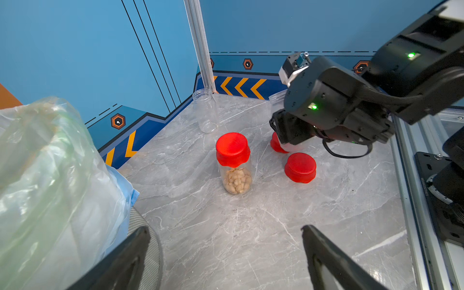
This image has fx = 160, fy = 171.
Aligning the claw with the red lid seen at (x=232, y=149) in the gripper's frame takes 1.1 cm to the right and 6.6 cm down.
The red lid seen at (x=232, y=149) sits 31.5 cm from the camera.
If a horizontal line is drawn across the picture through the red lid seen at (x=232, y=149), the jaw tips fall below it.
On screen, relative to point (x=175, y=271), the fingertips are higher.
